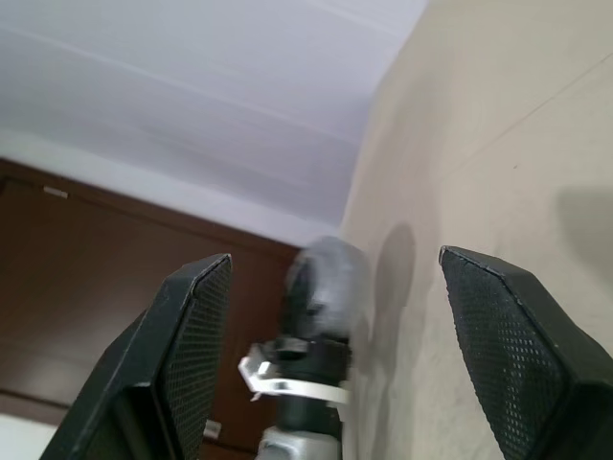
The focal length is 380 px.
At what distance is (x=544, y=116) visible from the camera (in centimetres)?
20.9

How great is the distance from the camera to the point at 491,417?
0.076 meters

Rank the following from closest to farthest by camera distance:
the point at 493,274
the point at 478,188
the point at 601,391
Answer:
the point at 601,391
the point at 493,274
the point at 478,188

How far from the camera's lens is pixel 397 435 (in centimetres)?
27.1

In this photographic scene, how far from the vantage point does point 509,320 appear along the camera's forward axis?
0.233 feet

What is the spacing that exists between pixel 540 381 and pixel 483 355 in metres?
0.018

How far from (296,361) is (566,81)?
0.778 ft

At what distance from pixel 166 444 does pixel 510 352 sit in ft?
0.209

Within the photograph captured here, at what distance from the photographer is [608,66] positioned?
172 millimetres

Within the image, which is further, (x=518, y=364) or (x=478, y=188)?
(x=478, y=188)

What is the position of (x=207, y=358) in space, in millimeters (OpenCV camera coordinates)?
(-20, 28, 80)

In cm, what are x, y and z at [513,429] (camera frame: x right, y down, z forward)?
(3.9, 3.7, 6.8)

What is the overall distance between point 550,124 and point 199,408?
0.220 meters

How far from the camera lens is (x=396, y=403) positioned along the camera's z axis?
0.928ft

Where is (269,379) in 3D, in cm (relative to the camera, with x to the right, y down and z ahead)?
(-2.2, 11.1, 27.7)

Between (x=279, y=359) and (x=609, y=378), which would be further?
(x=279, y=359)

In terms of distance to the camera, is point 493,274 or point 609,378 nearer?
point 609,378

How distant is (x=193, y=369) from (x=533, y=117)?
0.234 metres

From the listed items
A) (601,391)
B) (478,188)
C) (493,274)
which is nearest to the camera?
(601,391)

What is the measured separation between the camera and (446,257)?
0.334ft

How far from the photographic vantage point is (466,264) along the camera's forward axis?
0.296 ft

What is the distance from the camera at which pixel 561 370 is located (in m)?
0.059

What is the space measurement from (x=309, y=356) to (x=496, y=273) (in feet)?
0.698
